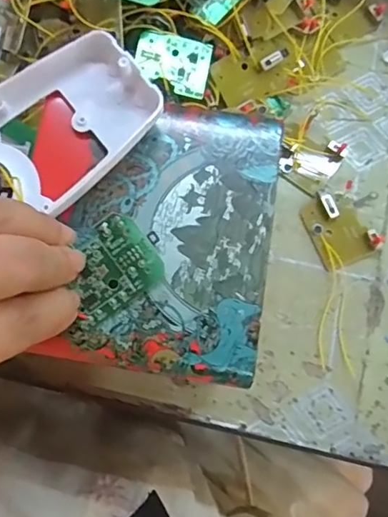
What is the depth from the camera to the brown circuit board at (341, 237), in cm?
31.1
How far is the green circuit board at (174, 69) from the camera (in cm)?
29.9
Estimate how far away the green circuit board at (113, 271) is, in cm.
20.9
